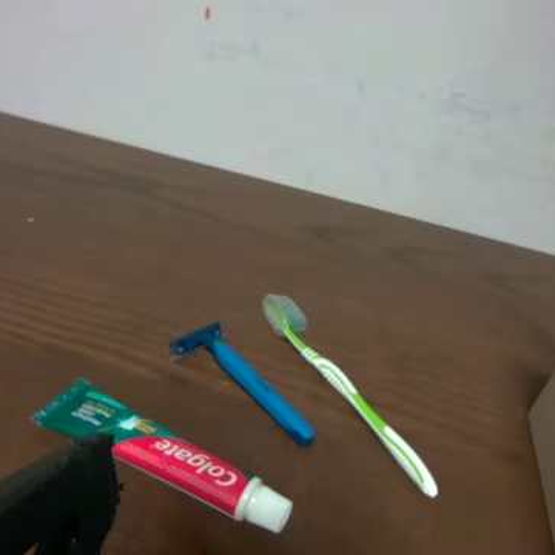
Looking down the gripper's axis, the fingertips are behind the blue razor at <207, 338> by 22.1 cm.
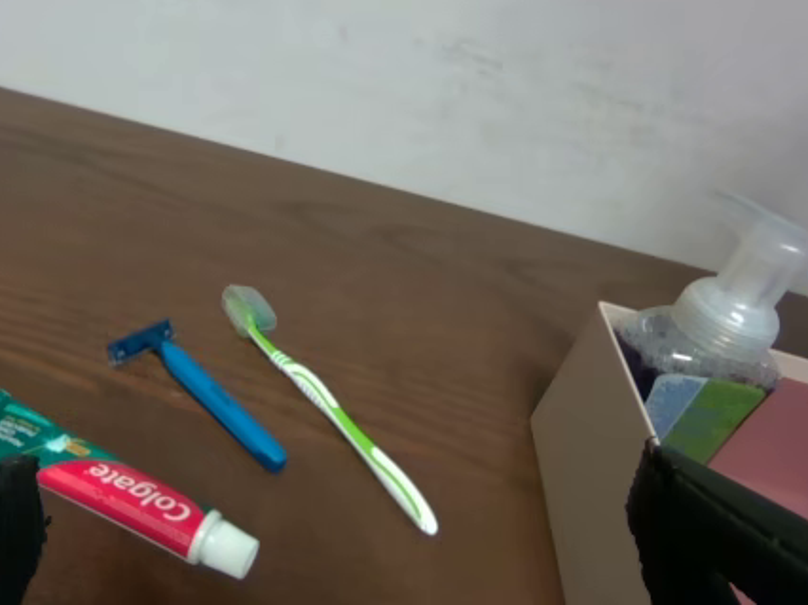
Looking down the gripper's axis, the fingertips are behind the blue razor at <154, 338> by 22.2 cm.
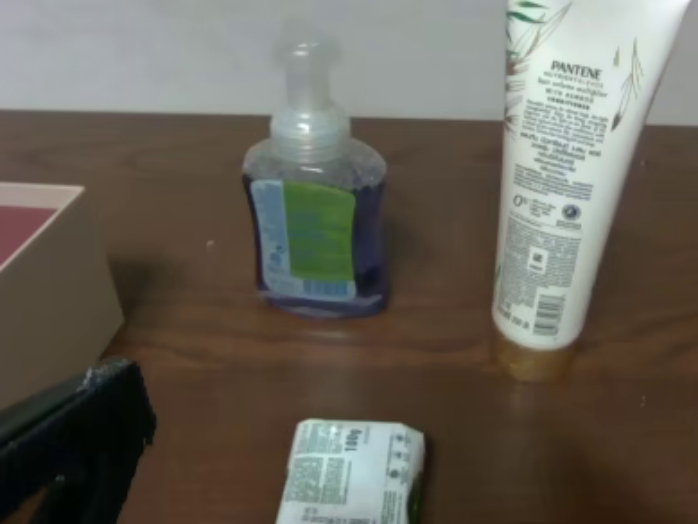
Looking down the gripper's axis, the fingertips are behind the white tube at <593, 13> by 16.6 cm.
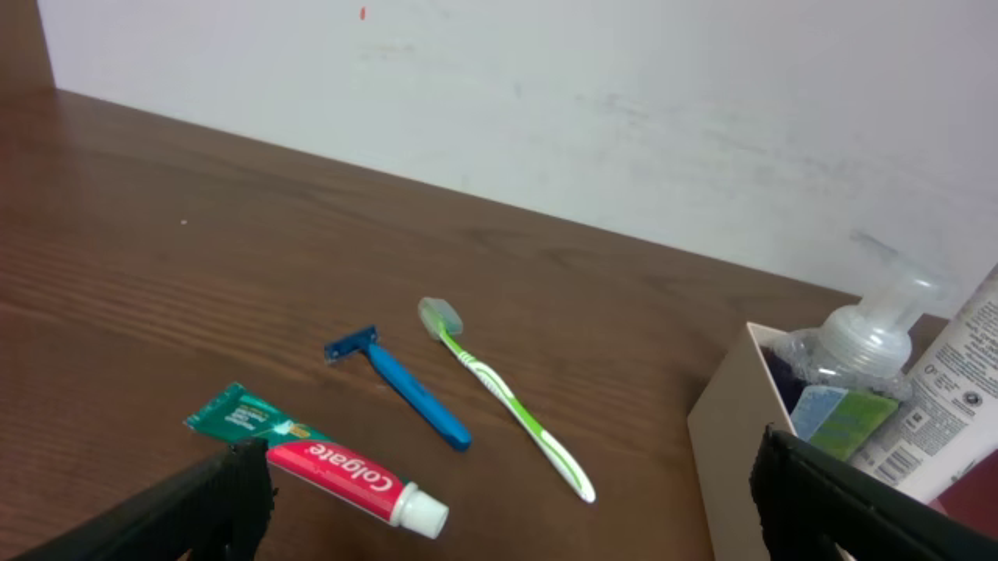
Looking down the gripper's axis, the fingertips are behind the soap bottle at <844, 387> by 15.6 cm.
